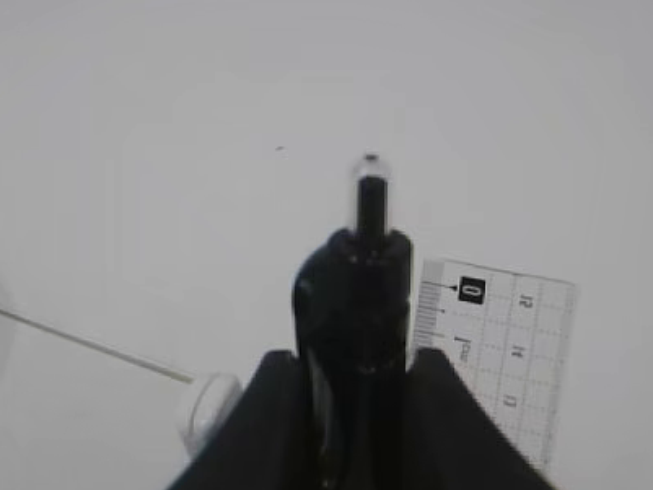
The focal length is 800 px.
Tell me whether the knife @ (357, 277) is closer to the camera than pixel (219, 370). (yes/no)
yes
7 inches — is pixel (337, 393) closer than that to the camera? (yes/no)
yes
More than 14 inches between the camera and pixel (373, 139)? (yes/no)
yes
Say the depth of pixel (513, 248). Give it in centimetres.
38.0 centimetres
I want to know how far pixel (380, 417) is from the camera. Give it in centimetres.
10.7 centimetres
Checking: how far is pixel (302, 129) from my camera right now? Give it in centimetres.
47.3 centimetres
